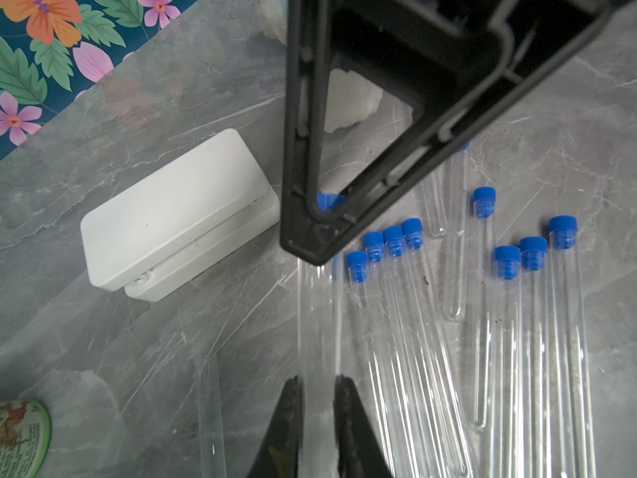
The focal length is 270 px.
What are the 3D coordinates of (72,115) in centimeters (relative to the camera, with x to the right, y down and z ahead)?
(-32.4, -15.3, 36.2)

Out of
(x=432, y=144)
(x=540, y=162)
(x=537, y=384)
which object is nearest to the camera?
(x=432, y=144)

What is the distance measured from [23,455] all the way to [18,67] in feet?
1.348

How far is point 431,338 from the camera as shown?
18.6 centimetres

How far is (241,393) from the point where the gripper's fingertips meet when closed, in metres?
0.129

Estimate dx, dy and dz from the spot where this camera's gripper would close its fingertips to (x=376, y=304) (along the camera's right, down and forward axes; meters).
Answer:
(0.041, -0.004, 0.107)

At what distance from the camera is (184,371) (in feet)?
0.689

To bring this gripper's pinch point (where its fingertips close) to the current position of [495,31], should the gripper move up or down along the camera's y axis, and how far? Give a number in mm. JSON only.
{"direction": "up", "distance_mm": 89}

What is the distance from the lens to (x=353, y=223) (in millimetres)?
84

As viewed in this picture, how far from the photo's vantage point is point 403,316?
195 millimetres

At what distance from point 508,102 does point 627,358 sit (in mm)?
209

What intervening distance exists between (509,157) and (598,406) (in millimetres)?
175

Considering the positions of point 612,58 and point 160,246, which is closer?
point 160,246

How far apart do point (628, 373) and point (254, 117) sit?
36.2 centimetres

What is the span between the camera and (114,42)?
1.289 ft

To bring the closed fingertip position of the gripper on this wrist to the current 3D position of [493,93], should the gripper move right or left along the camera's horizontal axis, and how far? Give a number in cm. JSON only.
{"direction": "right", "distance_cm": 3.8}

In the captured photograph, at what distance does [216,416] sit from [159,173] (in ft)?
0.586

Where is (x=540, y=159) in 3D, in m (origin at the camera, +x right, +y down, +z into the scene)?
(0.187, -0.062, 0.220)

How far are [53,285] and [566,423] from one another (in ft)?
1.385

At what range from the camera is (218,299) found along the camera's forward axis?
22.7cm

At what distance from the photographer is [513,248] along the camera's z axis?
18.7cm

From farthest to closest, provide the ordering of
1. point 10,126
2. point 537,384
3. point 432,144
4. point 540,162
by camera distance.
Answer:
point 10,126
point 540,162
point 537,384
point 432,144

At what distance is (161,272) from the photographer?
0.714 ft

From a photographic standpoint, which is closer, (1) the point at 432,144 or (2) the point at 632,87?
(1) the point at 432,144

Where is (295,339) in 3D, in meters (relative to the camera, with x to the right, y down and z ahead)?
(-0.017, 0.072, 0.203)

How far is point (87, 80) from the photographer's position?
0.395 metres

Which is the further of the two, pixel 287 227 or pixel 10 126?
pixel 10 126
